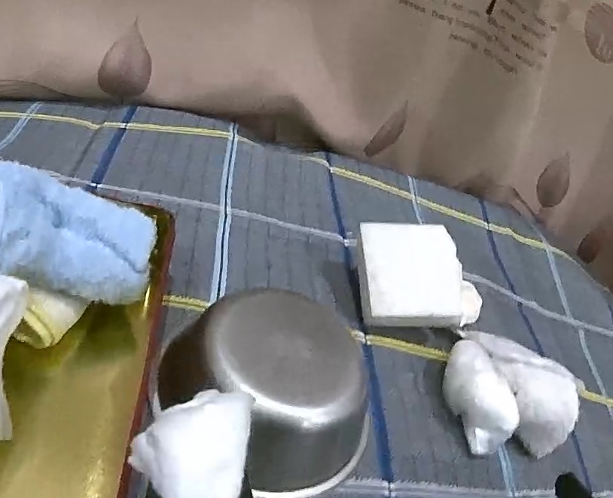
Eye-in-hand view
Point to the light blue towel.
(55, 232)
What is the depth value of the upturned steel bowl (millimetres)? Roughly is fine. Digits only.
202
